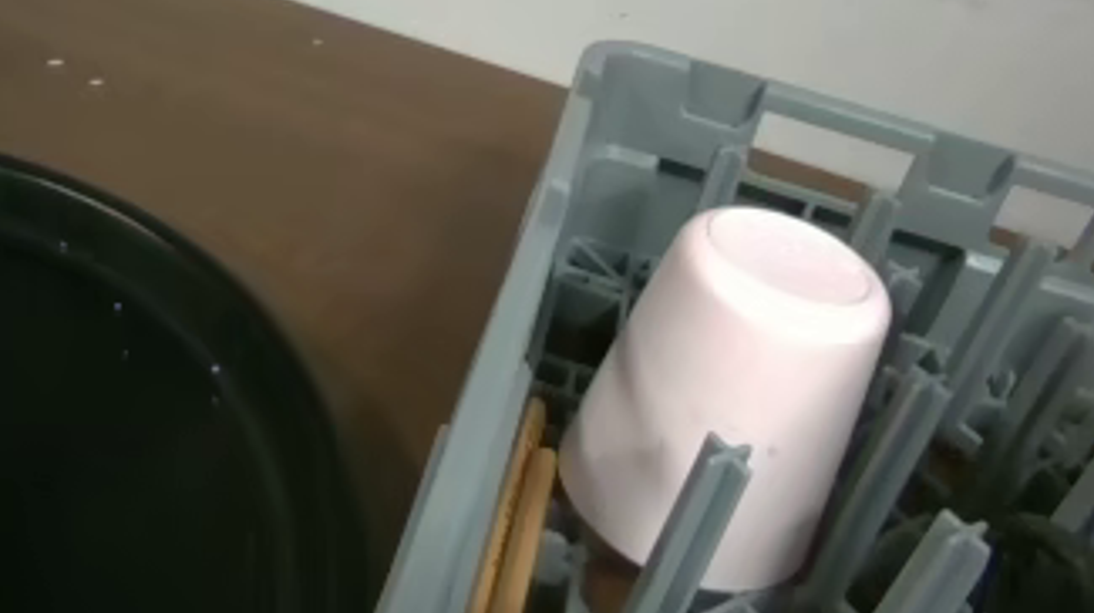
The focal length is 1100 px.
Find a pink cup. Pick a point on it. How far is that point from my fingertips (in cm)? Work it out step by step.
Where the fingertips would meet: at (432, 567), depth: about 9.5 cm
Pink cup: at (738, 358), depth: about 26.9 cm
Ahead = object depth - fingertip depth = 26.9 - 9.5 = 17.4 cm
Right of the fingertips: about 7.5 cm
Down from the fingertips: about 1.3 cm
Total distance = sqrt(ahead^2 + right^2 + down^2) = sqrt(17.4^2 + 7.5^2 + 1.3^2) = 19.0 cm
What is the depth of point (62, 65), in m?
0.532
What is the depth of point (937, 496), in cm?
36.7
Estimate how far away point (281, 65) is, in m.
0.582
